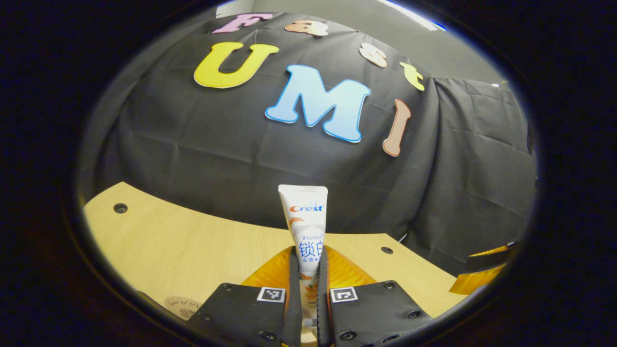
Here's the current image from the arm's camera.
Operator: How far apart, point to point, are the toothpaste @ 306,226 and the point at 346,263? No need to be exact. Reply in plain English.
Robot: Straight line: 0.04 m.
